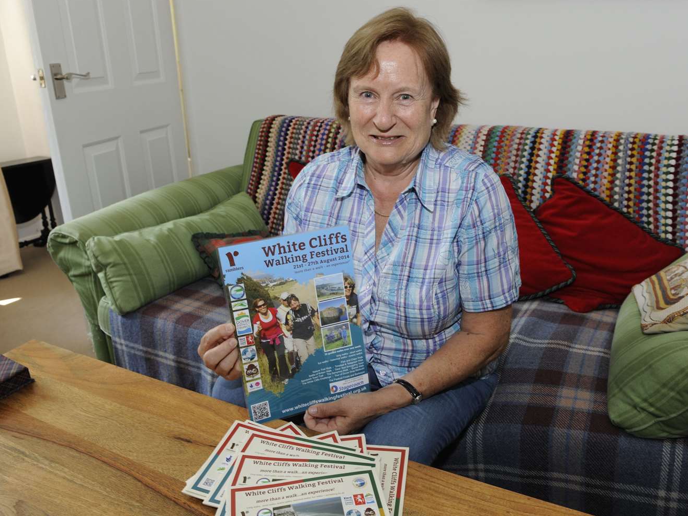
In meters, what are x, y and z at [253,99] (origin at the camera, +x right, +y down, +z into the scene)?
(-0.44, -0.78, 2.88)

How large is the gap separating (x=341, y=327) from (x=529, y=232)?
97 cm

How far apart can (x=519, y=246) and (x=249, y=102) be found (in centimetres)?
166

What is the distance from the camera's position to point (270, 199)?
233 centimetres

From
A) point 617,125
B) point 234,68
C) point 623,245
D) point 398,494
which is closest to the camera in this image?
point 398,494

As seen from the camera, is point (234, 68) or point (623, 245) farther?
point (234, 68)

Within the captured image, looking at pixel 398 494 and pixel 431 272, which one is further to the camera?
pixel 431 272

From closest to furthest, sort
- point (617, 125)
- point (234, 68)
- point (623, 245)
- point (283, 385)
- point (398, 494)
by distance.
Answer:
point (398, 494)
point (283, 385)
point (623, 245)
point (617, 125)
point (234, 68)

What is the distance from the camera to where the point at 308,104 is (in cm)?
273

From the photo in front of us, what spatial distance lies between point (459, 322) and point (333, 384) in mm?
346

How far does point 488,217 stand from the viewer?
1.18 metres

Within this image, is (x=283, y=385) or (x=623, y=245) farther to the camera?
(x=623, y=245)

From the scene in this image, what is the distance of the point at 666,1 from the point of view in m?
1.94

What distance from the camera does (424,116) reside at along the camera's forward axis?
121cm

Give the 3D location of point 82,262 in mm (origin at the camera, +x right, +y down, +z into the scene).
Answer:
(-835, 16, 1885)

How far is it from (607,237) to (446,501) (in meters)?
1.16

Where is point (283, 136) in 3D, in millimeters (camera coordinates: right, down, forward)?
(-245, -495, 2384)

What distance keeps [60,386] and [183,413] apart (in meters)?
0.29

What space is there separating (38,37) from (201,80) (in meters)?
0.82

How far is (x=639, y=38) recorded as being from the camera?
6.59 ft

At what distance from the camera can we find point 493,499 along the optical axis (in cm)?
90

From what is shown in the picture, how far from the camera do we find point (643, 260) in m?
1.72

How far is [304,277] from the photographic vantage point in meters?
1.05
